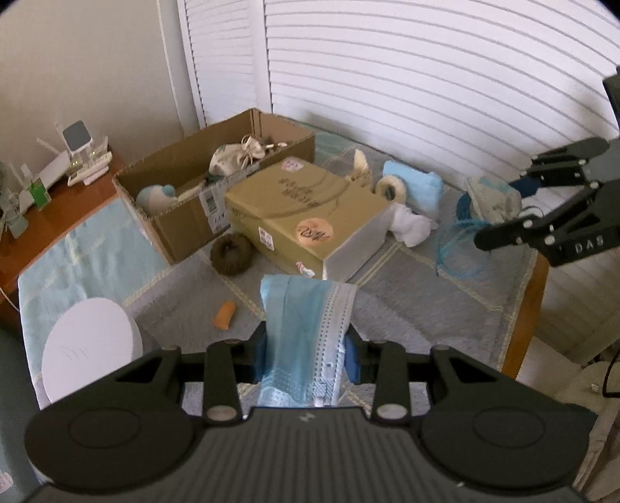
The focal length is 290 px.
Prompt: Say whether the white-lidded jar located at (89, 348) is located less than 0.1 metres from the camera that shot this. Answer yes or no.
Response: No.

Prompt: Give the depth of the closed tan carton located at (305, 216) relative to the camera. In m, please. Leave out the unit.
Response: 0.240

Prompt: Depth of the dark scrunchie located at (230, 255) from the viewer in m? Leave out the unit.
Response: 0.285

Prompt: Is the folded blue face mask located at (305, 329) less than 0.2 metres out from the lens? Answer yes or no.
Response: Yes.

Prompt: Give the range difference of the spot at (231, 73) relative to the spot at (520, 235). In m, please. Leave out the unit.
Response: 0.471

